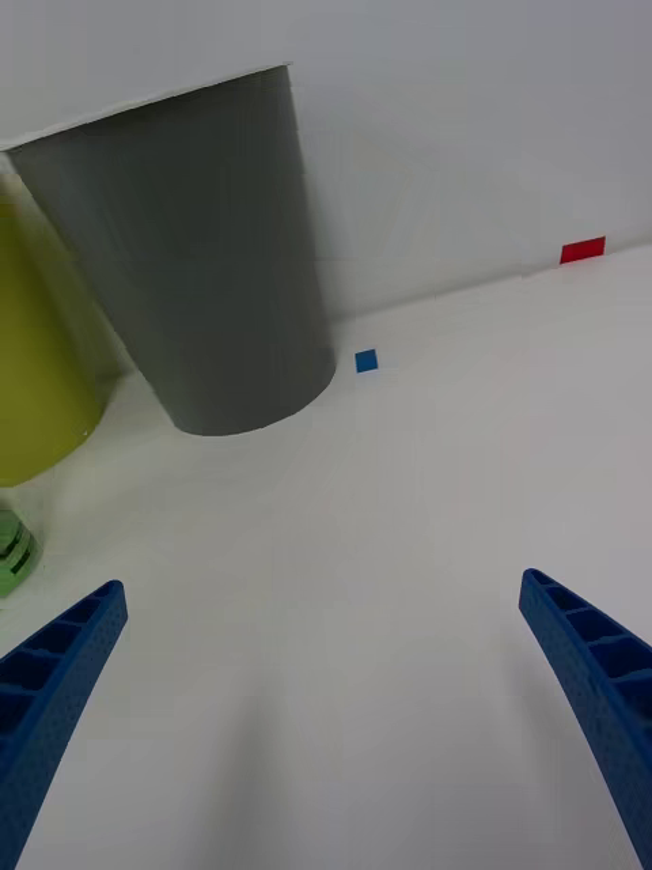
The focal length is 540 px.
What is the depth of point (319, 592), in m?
0.279
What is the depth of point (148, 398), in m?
0.522
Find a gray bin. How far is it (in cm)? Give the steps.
Location: (200, 237)
Edges: (146, 105), (239, 431)
Size in pixels = sqrt((239 - 146)^2 + (431 - 105)^2) = 339 px
Actual size ≈ 22.5 cm
Depth = focal length * actual size / size in pixels = 540 * 22.5 / 339 = 35.8 cm
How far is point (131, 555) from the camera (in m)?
0.338
